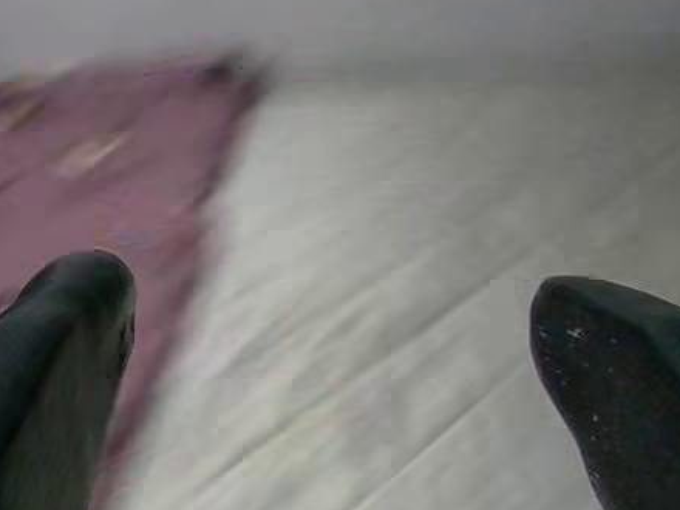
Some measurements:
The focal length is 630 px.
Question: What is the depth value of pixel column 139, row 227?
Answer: The depth is 784 mm.

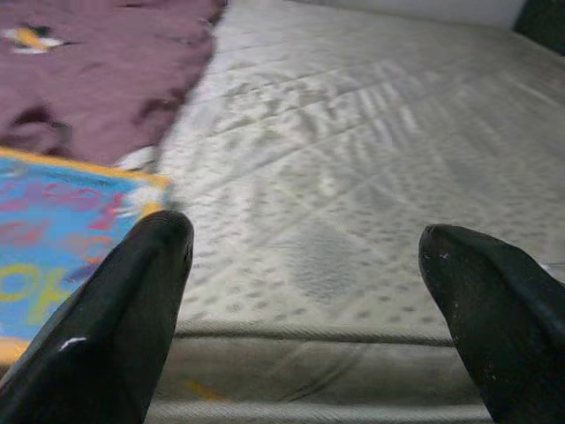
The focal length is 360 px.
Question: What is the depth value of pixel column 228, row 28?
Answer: The depth is 889 mm.

